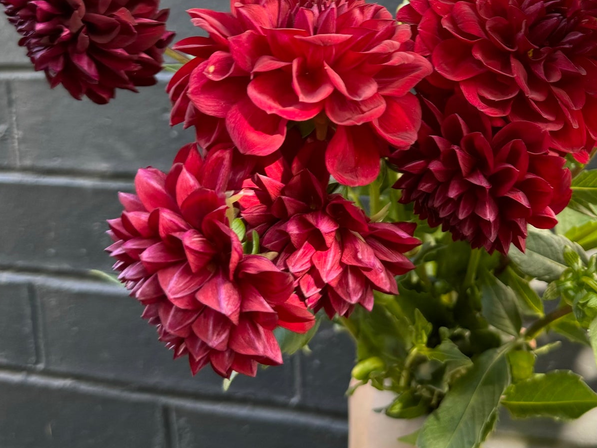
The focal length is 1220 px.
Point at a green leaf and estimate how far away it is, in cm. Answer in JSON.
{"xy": [461, 417], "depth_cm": 51.2}
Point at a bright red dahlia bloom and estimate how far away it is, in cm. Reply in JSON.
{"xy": [301, 77], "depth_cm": 42.6}
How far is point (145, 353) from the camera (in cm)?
86.5
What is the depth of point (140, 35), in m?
0.492
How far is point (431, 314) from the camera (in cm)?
55.3
